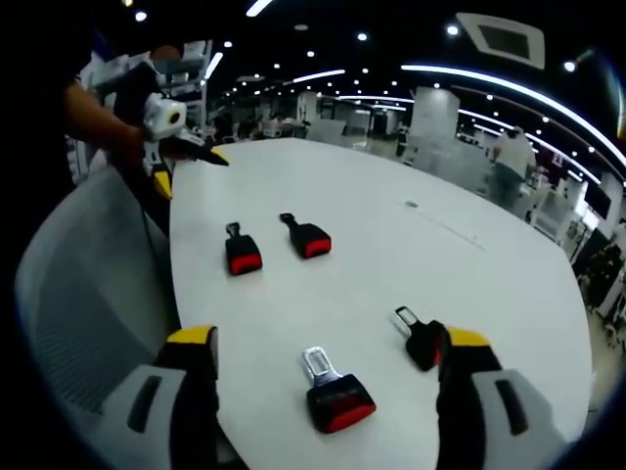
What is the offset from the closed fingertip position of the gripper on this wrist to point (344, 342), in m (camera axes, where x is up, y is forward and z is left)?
(-0.050, 0.080, -0.023)

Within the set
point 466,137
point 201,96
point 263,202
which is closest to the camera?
point 263,202

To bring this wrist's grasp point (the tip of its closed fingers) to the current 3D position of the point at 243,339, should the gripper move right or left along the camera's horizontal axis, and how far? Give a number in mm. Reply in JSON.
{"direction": "left", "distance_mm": 88}

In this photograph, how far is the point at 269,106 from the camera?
16.728 ft

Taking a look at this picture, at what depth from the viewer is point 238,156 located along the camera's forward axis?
1.023 m

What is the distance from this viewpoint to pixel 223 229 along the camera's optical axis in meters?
0.377

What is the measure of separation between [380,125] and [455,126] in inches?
86.96

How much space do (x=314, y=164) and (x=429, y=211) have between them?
53.9 cm

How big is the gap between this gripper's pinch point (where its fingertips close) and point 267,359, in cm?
9.9

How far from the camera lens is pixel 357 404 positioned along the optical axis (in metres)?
0.127

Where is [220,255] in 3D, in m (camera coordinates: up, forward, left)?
(-0.025, 0.312, 0.164)

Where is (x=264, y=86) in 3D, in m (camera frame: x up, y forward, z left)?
(4.547, 4.726, 1.647)

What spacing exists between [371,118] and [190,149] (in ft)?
20.230

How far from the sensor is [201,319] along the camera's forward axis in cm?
20.6

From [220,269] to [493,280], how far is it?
1.630 feet

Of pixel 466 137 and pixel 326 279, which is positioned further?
pixel 466 137

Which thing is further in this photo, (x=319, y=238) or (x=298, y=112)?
(x=298, y=112)

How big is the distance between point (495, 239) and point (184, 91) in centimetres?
269.1

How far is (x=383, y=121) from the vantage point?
5.056 metres

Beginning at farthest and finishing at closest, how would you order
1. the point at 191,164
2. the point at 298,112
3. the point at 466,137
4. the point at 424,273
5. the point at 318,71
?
the point at 298,112 > the point at 318,71 > the point at 466,137 > the point at 191,164 > the point at 424,273

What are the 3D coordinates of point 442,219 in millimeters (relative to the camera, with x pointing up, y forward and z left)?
(57, 508, -345)

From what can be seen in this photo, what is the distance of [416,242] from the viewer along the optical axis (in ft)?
1.290

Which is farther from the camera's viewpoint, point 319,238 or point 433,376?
point 319,238

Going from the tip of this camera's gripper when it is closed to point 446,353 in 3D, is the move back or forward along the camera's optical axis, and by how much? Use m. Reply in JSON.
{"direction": "back", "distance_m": 0.052}

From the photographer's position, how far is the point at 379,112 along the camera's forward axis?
4.998 meters

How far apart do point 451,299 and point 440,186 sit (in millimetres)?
767

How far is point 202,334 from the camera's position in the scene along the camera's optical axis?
3.50 inches
